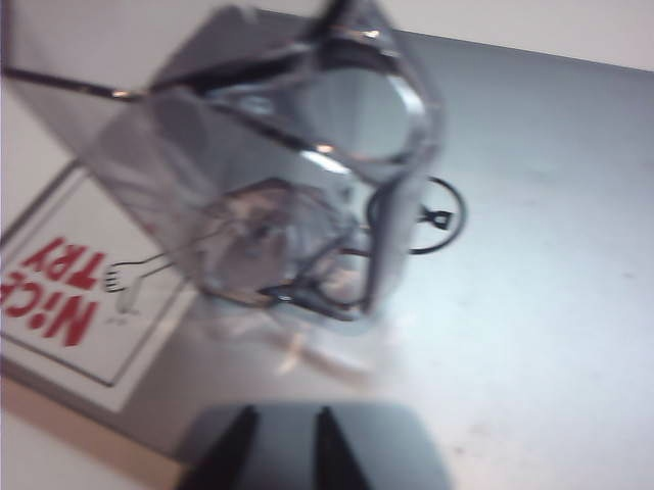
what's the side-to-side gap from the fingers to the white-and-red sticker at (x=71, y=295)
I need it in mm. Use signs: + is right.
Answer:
-93
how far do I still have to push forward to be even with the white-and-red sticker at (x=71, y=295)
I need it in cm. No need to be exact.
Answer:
8
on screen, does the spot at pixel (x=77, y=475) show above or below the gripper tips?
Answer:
below
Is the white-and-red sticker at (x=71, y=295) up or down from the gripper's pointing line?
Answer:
down
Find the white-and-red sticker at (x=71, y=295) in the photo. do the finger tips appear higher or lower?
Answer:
lower
